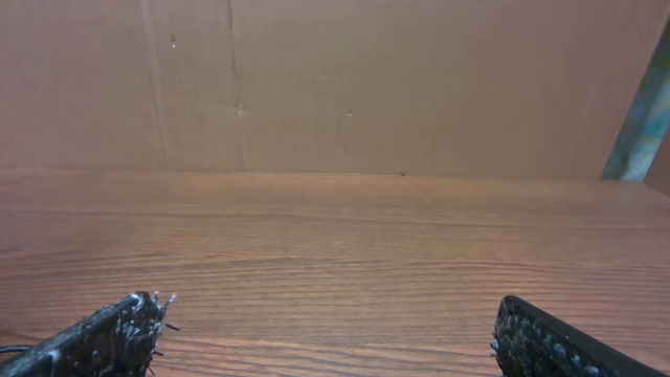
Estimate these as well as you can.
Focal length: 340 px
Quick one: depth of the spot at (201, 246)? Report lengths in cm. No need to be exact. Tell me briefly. The spot at (201, 246) sits 42 centimeters from the camera.
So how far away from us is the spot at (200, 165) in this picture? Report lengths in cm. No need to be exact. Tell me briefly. The spot at (200, 165) is at a depth of 64 centimeters.
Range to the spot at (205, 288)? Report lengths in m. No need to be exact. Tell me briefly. Seen from the camera, the spot at (205, 288) lies at a depth of 0.36 meters.
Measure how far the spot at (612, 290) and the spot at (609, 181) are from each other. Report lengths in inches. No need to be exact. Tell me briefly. Between the spot at (612, 290) and the spot at (609, 181), the distance is 13 inches.
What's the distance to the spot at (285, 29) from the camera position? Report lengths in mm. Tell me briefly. From the viewpoint of this photo, the spot at (285, 29) is 534 millimeters away.
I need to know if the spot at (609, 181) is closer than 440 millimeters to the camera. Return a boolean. false
